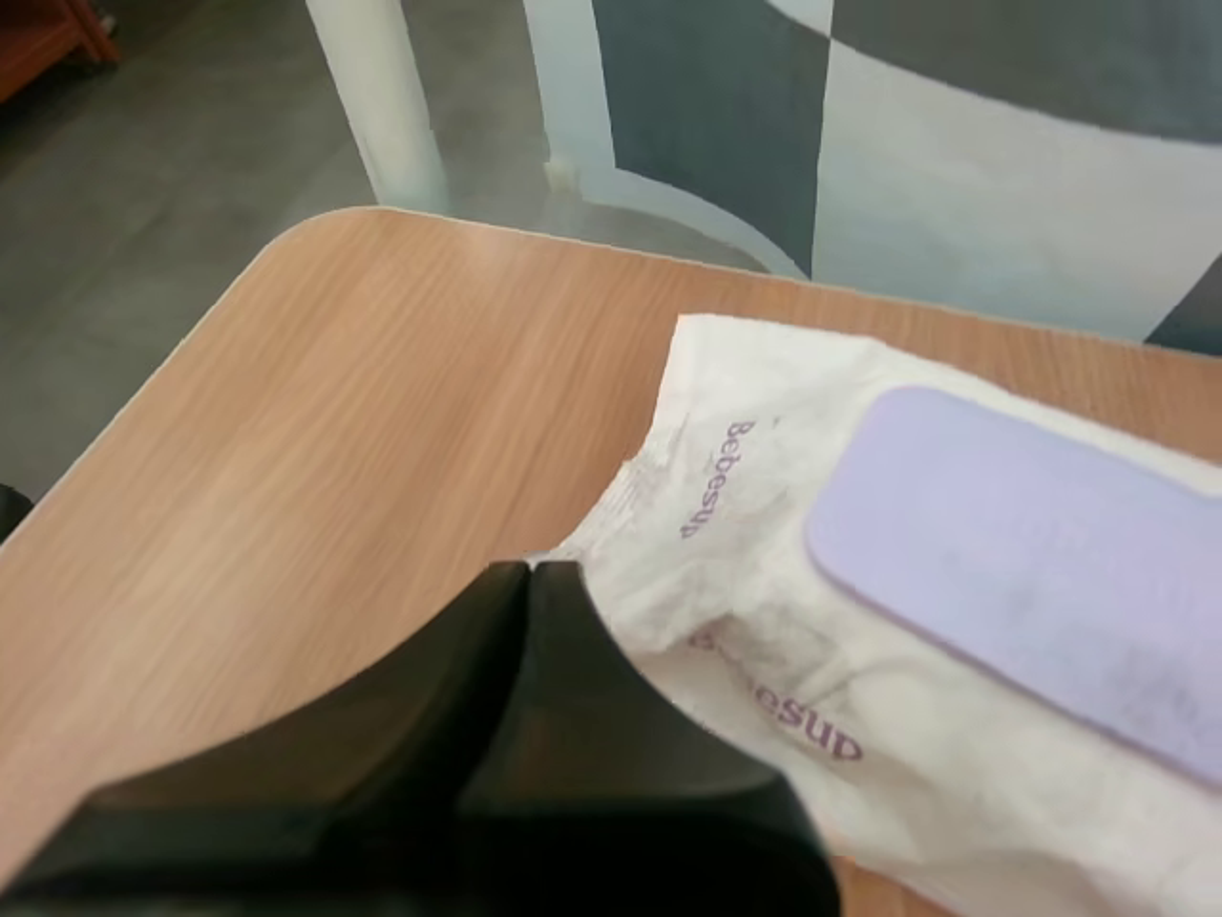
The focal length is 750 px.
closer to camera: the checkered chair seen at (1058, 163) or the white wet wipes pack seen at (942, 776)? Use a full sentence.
Of the two, the checkered chair seen at (1058, 163) and the white wet wipes pack seen at (942, 776), the one nearest the camera is the white wet wipes pack.
